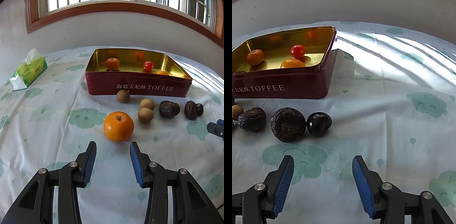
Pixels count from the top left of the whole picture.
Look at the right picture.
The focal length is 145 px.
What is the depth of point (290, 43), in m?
0.31
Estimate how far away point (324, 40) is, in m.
0.29
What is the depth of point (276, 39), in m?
0.30
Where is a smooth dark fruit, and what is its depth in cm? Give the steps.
Pixel: (319, 124)
Opposite edges: (310, 133), (325, 113)
Size in the image = sqrt((325 - 310)**2 + (133 - 113)**2) = 25 px
Real size ~ 2.7 cm
Distance = focal length * real size / size in the image = 145 * 2.7 / 25 = 15.7 cm
